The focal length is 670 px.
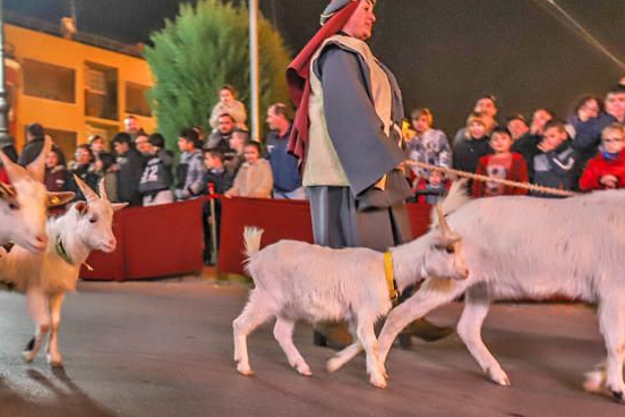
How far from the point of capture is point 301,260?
433 centimetres

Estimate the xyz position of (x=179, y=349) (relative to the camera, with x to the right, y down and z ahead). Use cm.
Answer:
(-103, 109, 508)

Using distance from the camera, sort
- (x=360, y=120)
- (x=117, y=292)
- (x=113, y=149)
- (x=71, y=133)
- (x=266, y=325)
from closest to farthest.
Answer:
(x=360, y=120), (x=266, y=325), (x=117, y=292), (x=113, y=149), (x=71, y=133)

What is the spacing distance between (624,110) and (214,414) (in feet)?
19.9

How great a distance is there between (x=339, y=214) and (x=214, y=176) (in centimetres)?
534

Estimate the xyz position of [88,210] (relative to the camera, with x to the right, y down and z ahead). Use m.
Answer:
(-1.51, 0.01, 4.41)

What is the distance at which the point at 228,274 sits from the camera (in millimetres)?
9130

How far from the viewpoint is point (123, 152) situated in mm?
10962

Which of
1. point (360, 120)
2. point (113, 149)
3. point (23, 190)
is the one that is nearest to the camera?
point (23, 190)

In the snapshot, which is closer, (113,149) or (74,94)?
(113,149)

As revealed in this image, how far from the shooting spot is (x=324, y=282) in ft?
13.9

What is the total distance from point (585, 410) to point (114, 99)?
3876 centimetres

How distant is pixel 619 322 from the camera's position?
390 centimetres

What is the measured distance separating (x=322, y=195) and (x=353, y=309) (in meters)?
1.05

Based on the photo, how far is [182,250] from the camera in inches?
378

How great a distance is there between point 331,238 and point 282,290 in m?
0.78

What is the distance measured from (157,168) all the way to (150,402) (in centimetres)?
731

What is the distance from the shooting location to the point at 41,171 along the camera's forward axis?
12.7 feet

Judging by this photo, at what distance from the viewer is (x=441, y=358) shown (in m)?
5.00

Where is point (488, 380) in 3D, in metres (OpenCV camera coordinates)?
(1.12, 1.10, 4.32)

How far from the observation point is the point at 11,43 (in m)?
34.2

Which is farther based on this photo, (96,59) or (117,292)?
(96,59)

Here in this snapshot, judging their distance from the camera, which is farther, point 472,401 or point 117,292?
point 117,292
